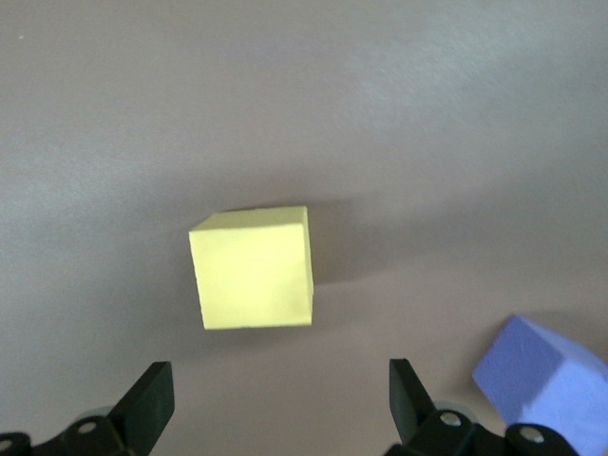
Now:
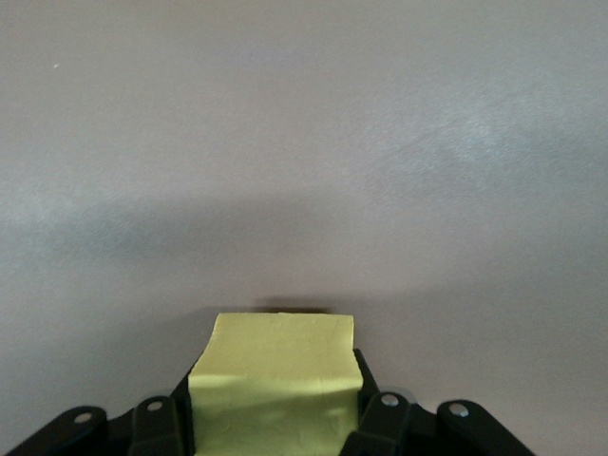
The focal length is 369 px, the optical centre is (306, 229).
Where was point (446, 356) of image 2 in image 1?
[361, 232]
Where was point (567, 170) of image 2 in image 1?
[440, 68]
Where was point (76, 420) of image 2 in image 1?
on the gripper
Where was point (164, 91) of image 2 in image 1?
[109, 46]
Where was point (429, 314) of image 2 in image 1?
[343, 200]
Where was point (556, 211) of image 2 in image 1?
[434, 104]
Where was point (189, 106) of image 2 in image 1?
[131, 56]
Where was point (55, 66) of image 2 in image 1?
[19, 35]
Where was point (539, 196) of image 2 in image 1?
[419, 93]
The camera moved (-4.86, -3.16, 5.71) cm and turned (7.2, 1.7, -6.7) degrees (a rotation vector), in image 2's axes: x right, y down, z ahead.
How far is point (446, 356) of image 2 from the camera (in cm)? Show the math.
Same point in image 1: (361, 232)
Lens distortion: small
With the camera's turn undone = (361, 232) rotated by (-7.2, -1.7, 6.7) degrees = (347, 284)
Parallax in x = 347 − 446 = -99 px
Pixels from centre = 347 − 306 = 41 px
Depth = (focal length × move right − pixels from centre × move ahead) ÷ parallax = (369 × (-4.86) − 41 × 5.71) ÷ (-99) = (-1793.34 − 234.11) ÷ (-99) = -2027.45 ÷ (-99) = 20.5 cm
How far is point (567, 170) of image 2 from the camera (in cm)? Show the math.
Same point in image 1: (440, 68)
Lens distortion: small
With the camera's turn undone = (440, 68) rotated by (-7.2, -1.7, 6.7) degrees = (437, 137)
Parallax in x = 437 − 567 = -130 px
Pixels from centre = 437 − 306 = 131 px
Depth = (focal length × move right − pixels from centre × move ahead) ÷ parallax = (369 × (-4.86) − 131 × 5.71) ÷ (-130) = (-1793.34 − 748.01) ÷ (-130) = -2541.35 ÷ (-130) = 19.5 cm
